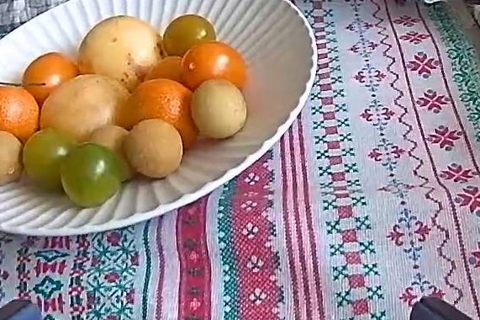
In reality, the small tan fruit seen at x=153, y=149 is 2.7 centimetres wide.
The distance between the lens and the white ridged plate is 33.2 centimetres.
